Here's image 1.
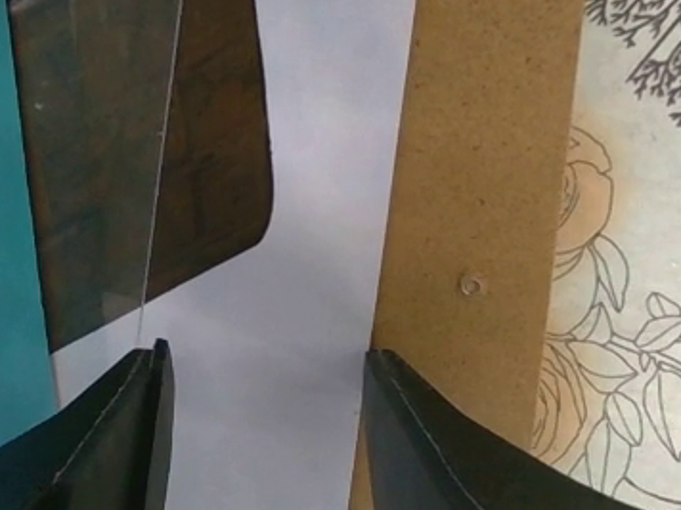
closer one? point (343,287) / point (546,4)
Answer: point (546,4)
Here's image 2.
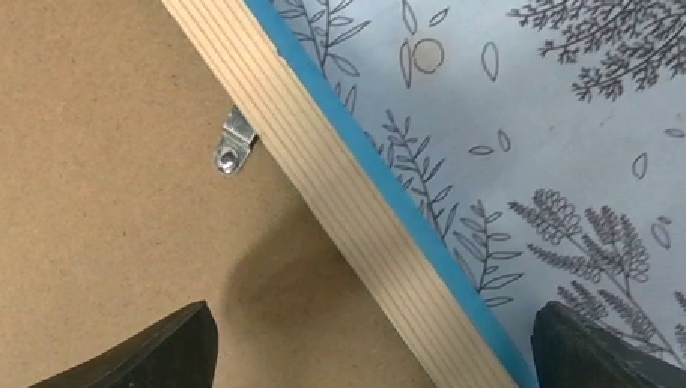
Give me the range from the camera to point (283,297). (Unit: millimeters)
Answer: 162 mm
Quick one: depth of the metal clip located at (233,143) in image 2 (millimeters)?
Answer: 159 mm
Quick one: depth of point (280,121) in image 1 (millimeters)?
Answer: 145 mm
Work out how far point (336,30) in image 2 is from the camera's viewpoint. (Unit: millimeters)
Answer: 154 mm
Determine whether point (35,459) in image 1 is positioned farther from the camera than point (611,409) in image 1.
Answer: nope
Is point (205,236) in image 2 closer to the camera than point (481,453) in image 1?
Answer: nope
